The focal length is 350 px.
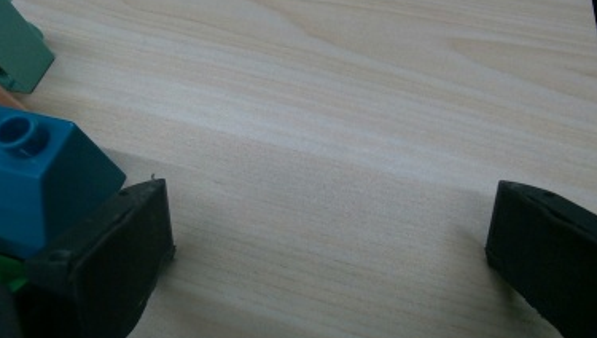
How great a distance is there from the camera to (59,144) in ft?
0.266

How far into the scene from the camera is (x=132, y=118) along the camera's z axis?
121 millimetres

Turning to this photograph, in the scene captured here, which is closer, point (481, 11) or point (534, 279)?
point (534, 279)

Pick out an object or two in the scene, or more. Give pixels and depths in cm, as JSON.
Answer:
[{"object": "teal brick", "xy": [0, 39], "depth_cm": 11.2}, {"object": "blue brick", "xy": [26, 177], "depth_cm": 7.7}]

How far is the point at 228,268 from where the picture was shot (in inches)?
3.83

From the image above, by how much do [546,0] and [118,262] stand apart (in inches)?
7.36

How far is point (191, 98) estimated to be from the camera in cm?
12.5

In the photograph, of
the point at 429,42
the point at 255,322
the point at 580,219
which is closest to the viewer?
the point at 580,219

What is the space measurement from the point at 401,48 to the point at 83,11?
0.134 meters

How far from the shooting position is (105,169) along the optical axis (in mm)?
89

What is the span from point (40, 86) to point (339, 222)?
12.0 cm

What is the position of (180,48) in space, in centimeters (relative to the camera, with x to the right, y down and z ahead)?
(-4.6, -4.7, 13.6)

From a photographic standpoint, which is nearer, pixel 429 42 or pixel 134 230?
pixel 134 230

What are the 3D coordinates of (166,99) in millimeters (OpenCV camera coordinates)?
(-48, -25, 125)

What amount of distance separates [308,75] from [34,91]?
0.101 meters

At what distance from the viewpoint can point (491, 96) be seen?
0.125m

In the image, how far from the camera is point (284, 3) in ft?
0.486

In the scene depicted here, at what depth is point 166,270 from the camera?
0.097 m
